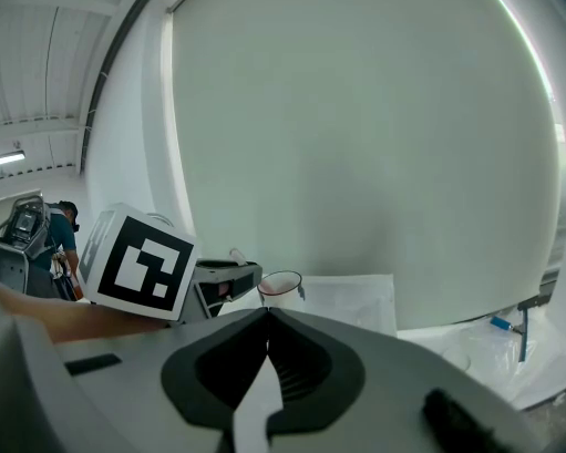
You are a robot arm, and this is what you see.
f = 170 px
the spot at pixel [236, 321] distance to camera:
8.4 centimeters
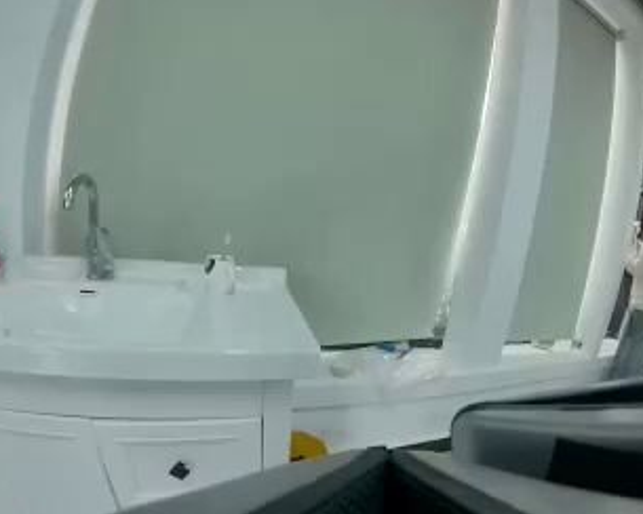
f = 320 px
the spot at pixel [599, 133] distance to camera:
143.3 centimeters
